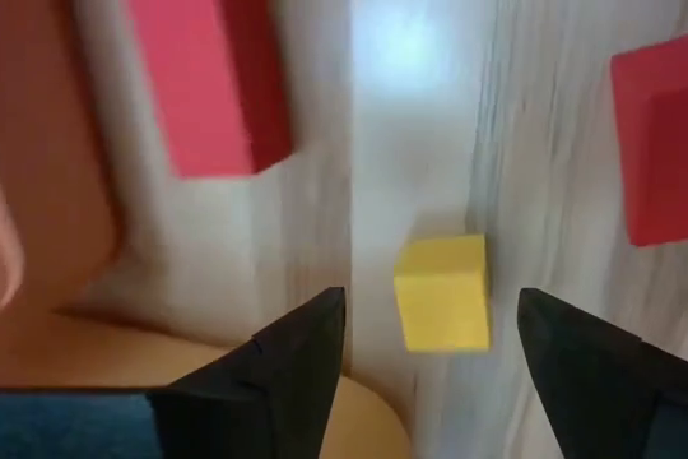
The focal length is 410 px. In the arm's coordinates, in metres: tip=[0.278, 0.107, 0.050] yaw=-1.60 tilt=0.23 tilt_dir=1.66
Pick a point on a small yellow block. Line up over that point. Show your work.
Small yellow block: pixel (441, 292)
Where the gripper would land: (447, 262)
Gap right in the image ≈ -0.001 m
Gap up in the image ≈ -0.009 m
Image right, in the arm's axes = (cos(yaw), sin(yaw)) = (cos(-1.60), sin(-1.60)) = (-0.029, -1.000)
Image up, in the arm's axes = (-sin(yaw), cos(yaw)) = (1.000, -0.029)
Move = gap right × image right + gap up × image up = -0.001 × (-0.029, -1.000) + (-0.009) × (1.000, -0.029) = (-0.009, 0.001) m
Goal = tip + move = (0.278, 0.107) + (-0.009, 0.001) = (0.269, 0.108) m
Distance to move = √((-0.009)² + 0.001²) = 0.009 m
Lined up before moving (within 0.02 m)? 0.009 < 0.02, so yes
